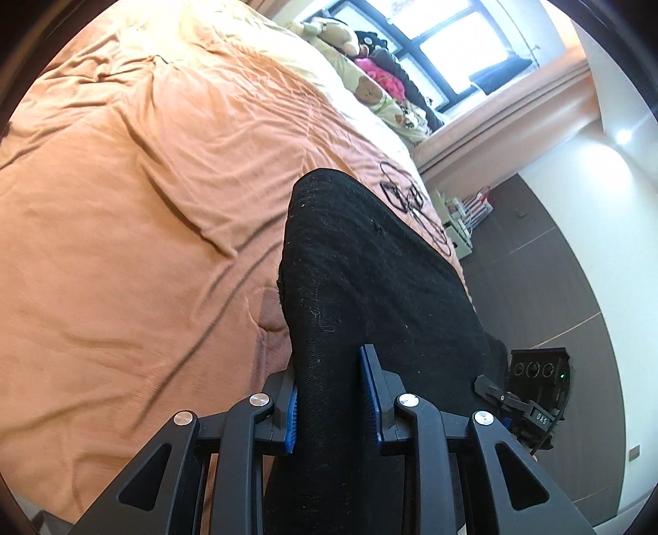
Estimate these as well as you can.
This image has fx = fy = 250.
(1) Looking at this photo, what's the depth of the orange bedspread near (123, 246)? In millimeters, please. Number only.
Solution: 172
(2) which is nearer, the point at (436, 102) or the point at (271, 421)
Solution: point at (271, 421)
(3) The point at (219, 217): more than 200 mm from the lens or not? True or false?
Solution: True
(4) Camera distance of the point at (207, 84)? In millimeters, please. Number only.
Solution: 326
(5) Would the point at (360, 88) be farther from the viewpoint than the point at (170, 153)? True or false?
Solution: True
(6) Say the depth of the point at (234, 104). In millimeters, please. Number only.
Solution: 360
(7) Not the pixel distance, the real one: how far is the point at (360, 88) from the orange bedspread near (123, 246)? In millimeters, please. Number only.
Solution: 1589
